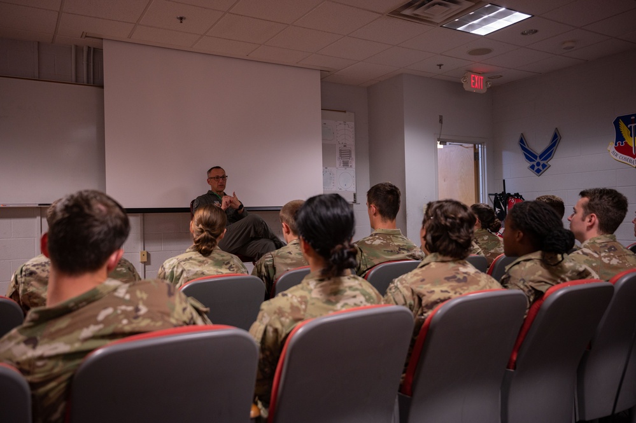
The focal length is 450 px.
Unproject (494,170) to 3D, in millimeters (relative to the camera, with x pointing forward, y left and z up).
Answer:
(6586, -2582, 606)

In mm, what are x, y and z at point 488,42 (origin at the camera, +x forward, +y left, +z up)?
(4719, -1790, 1776)

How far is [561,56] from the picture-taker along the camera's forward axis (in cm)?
523

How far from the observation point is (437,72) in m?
5.74

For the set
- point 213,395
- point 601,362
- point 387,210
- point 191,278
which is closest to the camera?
point 213,395

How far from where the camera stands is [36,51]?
432 cm

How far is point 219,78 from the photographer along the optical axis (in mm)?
4953

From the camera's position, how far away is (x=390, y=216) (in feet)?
8.91

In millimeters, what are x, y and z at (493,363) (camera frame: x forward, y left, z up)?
(1435, -560, -485)

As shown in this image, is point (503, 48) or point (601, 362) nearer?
point (601, 362)

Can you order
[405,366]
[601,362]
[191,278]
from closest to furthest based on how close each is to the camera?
[405,366], [601,362], [191,278]

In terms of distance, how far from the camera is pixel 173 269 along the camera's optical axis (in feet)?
7.21

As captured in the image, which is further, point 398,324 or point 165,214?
point 165,214

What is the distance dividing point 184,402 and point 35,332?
0.32 meters

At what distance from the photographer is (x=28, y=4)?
358 cm

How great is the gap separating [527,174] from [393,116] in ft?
6.62

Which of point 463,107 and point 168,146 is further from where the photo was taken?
point 463,107

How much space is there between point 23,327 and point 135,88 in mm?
4119

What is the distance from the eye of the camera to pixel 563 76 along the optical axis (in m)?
5.70

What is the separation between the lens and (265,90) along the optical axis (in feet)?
17.2

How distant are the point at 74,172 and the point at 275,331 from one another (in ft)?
13.2

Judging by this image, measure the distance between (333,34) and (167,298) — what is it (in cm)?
388

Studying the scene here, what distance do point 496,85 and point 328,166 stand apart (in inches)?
108
